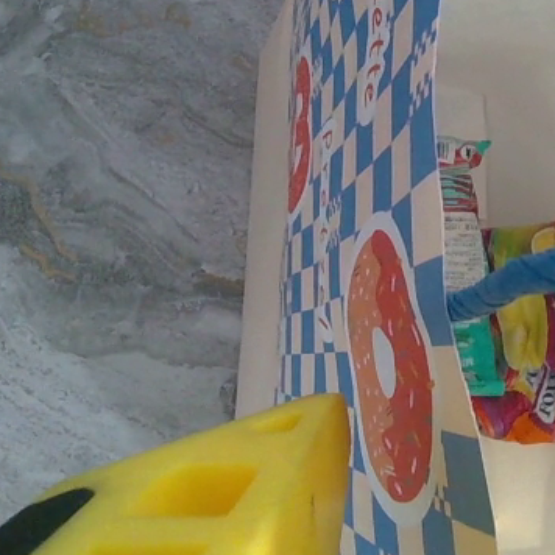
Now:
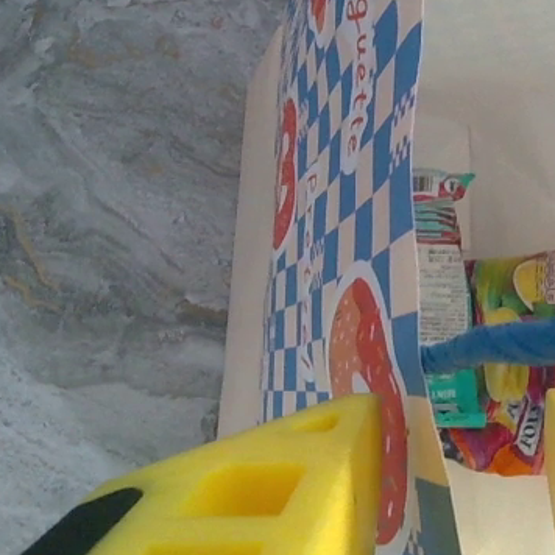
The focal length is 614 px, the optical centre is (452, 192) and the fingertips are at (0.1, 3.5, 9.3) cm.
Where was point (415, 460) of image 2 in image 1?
[441, 413]
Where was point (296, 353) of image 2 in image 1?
[314, 314]
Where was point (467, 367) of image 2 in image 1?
[495, 315]
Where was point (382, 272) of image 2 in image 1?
[403, 219]
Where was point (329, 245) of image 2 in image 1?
[346, 201]
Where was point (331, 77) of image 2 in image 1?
[345, 28]
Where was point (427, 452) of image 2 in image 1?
[455, 404]
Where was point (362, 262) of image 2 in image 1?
[381, 213]
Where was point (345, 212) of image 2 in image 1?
[362, 165]
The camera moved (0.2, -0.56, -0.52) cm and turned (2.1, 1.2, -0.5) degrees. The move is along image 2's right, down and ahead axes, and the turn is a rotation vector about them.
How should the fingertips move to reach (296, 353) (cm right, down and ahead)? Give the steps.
In image 1: (314, 314)
Lens distortion: small
Corrected for the turn = (314, 314) rotated by (-2.1, -1.2, 0.5) degrees = (298, 337)
Shift in y = 337 − 353 = -16 px
Pixels from centre = 337 − 192 = 145 px
Depth = (focal length × move down − pixels from centre × move ahead) ÷ shift = (614 × (-0.56) − 145 × (-0.52)) ÷ (-16) = (-343.84 − (-75.4)) ÷ (-16) = -268.44 ÷ (-16) = 16.8 cm
Right of the camera = (x − centre x) × depth ÷ focal length = (296 − 452) × 16.8 ÷ 614 = -4.3 cm
Down from the camera = (y − centre y) × depth ÷ focal length = (353 − 192) × 16.8 ÷ 614 = 4.4 cm
From the fingertips = (right, down, depth) − fingertips = (-4.3, 4.4, 16.8) − (0.1, 3.5, 9.3) = (-4.4, 0.9, 7.5) cm
Between the fingers? no
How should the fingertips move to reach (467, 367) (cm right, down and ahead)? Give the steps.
In image 1: (495, 315)
Lens distortion: small
Corrected for the turn = (495, 315) rotated by (-2.1, -1.2, 0.5) degrees = (481, 339)
Shift in y = 339 − 367 = -28 px
Pixels from centre = 339 − 192 = 147 px
Depth = (focal length × move down − pixels from centre × move ahead) ÷ shift = (614 × (-0.56) − 147 × (-0.52)) ÷ (-28) = (-343.84 − (-76.44)) ÷ (-28) = -267.4 ÷ (-28) = 9.5 cm
Right of the camera = (x − centre x) × depth ÷ focal length = (467 − 452) × 9.5 ÷ 614 = 0.2 cm
Down from the camera = (y − centre y) × depth ÷ focal length = (367 − 192) × 9.5 ÷ 614 = 2.7 cm
From the fingertips = (right, down, depth) − fingertips = (0.2, 2.7, 9.5) − (0.1, 3.5, 9.3) = (0.1, -0.8, 0.2) cm
Between the fingers? maybe
